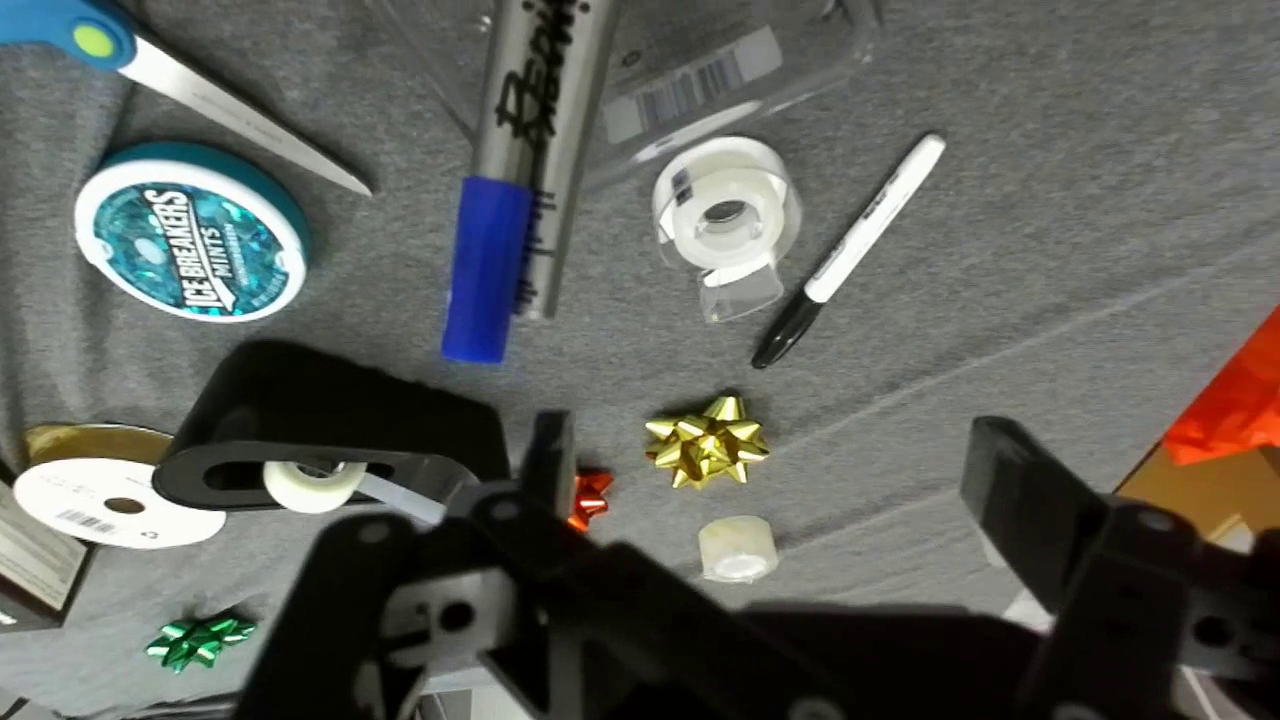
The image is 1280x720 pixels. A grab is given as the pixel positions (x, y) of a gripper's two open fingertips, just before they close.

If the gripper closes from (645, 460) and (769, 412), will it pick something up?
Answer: Yes

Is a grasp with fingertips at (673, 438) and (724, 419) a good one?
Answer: No

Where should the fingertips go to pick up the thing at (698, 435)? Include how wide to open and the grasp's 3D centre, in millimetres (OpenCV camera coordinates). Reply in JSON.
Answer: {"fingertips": [[635, 440], [777, 437]], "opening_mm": 85, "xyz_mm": [40, 44, 431]}

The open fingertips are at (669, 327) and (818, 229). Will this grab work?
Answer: No

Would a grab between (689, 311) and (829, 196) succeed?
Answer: No

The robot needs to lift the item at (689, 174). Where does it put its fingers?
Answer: [[676, 266], [807, 144]]

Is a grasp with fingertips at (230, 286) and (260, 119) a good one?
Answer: No

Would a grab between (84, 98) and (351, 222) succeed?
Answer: No

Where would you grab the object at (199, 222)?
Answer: [[65, 171], [321, 272]]

